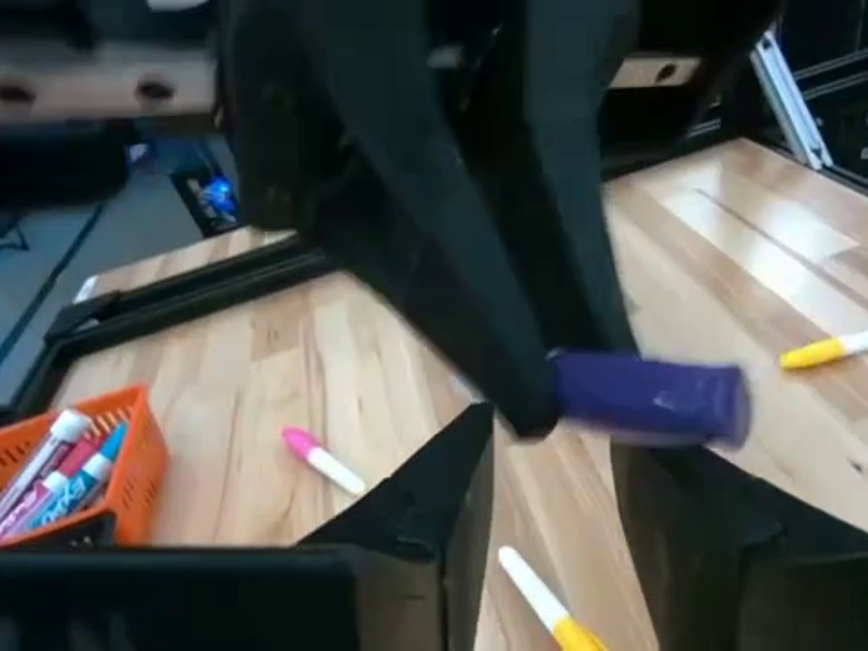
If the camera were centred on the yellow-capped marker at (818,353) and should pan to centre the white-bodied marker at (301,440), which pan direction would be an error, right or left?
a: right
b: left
a
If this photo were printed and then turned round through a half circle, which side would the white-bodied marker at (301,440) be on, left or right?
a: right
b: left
a
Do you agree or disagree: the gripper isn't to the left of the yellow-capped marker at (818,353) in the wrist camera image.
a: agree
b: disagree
b
